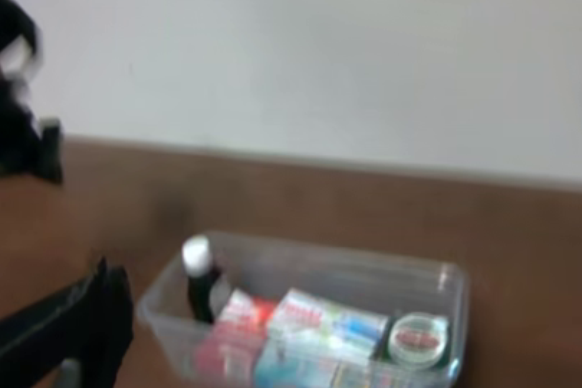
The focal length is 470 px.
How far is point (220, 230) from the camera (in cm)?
70.5
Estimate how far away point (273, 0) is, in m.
0.770
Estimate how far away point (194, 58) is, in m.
0.862
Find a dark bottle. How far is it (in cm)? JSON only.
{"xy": [207, 288], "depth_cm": 51.8}
